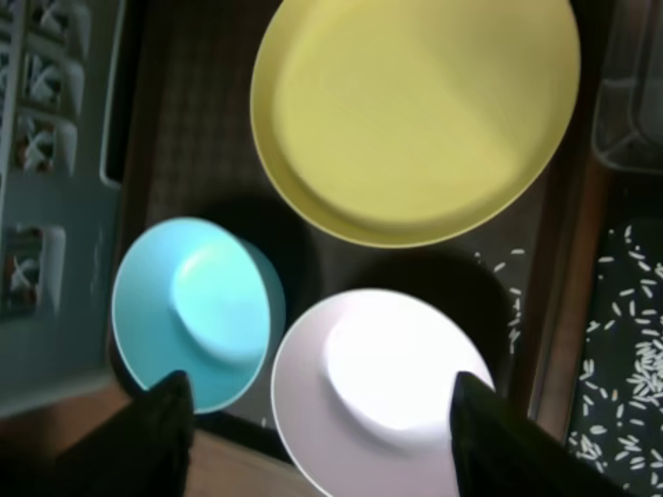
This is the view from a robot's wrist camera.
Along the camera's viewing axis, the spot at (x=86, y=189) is 310 mm out.
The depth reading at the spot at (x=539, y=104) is 246 mm.
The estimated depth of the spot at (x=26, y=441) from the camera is 398 mm.
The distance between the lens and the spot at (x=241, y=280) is 313 mm.
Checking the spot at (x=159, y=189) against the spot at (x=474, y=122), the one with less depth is the spot at (x=474, y=122).
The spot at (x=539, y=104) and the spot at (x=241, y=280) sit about 214 mm from each other.
